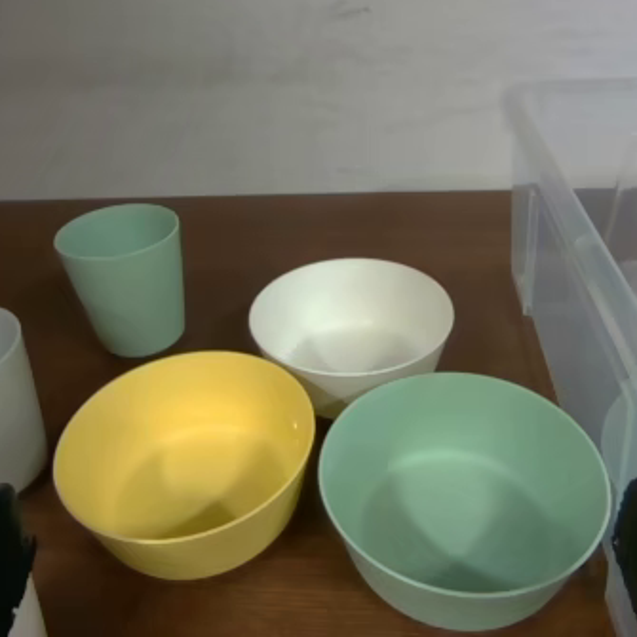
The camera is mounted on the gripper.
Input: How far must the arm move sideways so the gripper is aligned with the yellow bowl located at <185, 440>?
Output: Left: 7.3 centimeters
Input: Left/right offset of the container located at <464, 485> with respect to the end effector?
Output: Right: 6.7 centimeters
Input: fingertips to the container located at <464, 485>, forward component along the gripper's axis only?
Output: ~16.3 centimeters
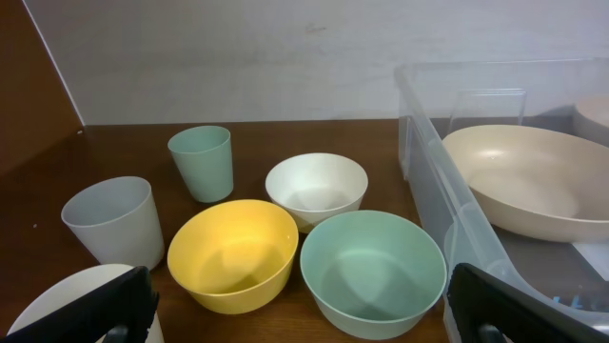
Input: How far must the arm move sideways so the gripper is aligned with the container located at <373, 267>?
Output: Right: 6.7 centimeters
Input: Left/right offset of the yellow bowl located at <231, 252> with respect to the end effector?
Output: Left: 7.4 centimeters
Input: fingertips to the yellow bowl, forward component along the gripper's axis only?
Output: ~17.2 centimeters
